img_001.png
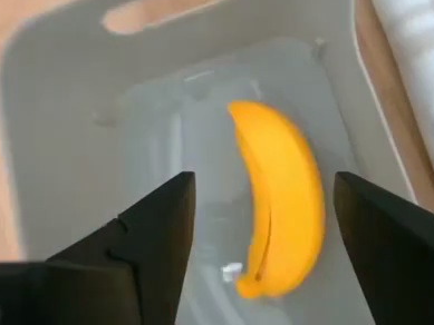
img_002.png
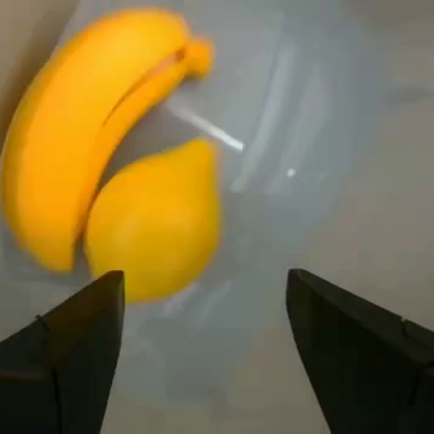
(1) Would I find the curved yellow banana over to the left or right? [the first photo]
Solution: right
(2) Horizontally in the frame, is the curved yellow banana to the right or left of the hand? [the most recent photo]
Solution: left
